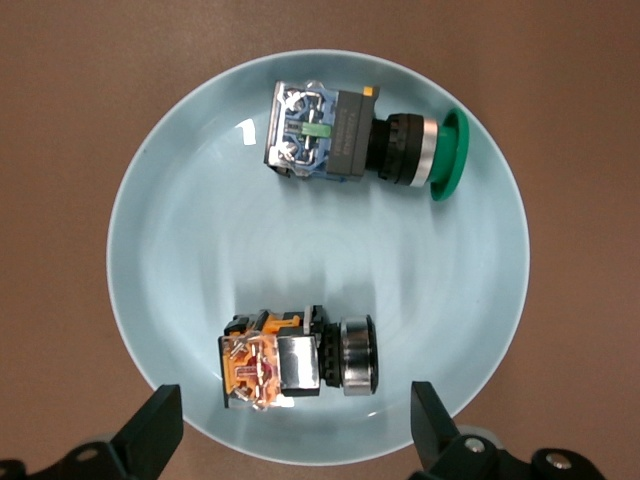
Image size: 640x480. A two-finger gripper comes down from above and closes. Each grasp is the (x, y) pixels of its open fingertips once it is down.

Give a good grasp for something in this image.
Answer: [[296, 407], [305, 277]]

